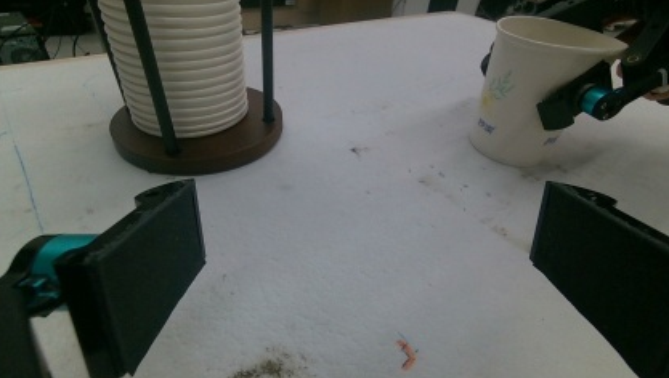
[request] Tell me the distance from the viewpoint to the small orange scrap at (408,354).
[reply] 12.8 centimeters
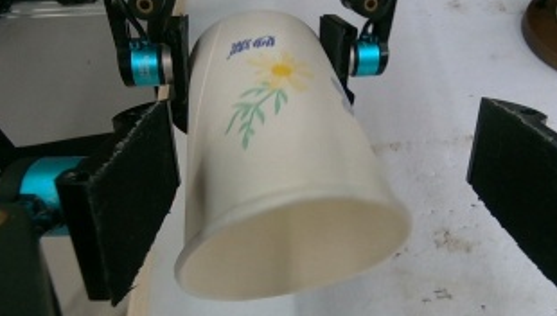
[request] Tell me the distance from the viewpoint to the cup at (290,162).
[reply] 8.9 centimeters
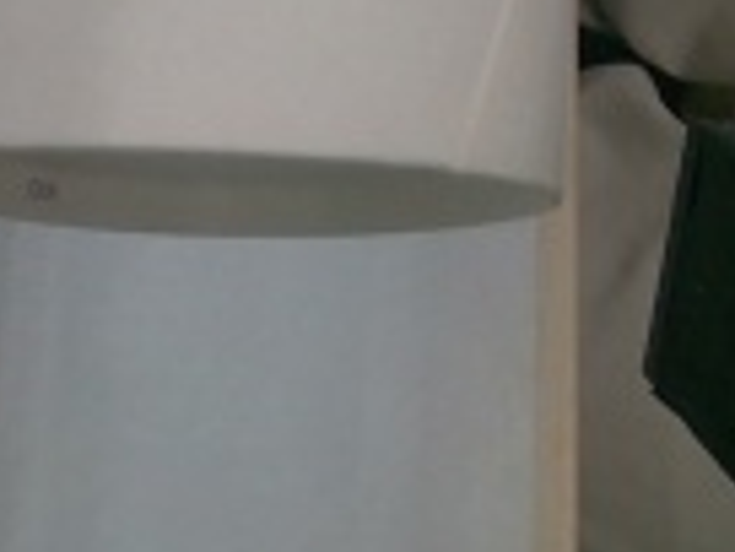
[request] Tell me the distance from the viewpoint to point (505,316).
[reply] 24.6 centimeters
